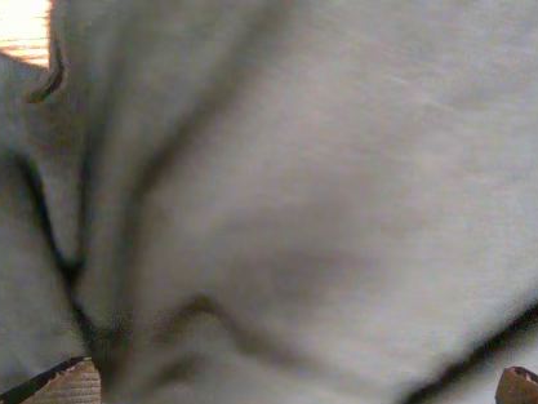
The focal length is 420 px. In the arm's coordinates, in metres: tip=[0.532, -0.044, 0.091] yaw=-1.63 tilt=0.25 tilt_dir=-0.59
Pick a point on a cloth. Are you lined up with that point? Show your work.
Cloth: at (265, 205)
Spot straight below the gripper: (270, 257)
Error right in the picture: about -0.001 m
Error up in the picture: about 0.024 m
Picture right, in the arm's axes = (cos(yaw), sin(yaw)) = (cos(-1.63), sin(-1.63)) = (-0.059, -0.998)
Picture up, in the arm's axes = (-sin(yaw), cos(yaw)) = (0.998, -0.059)
Move = error right * picture right + error up * picture up = -0.001 * (-0.059, -0.998) + 0.024 * (0.998, -0.059) = (0.024, 0.000) m
New position = tip + move = (0.532, -0.044) + (0.024, 0.000) = (0.556, -0.044) m
Length of the move = sqrt(0.024^2 + 0.000^2) = 0.024 m
Lined up (within 0.02 m)? 0.024 >= 0.02, so no
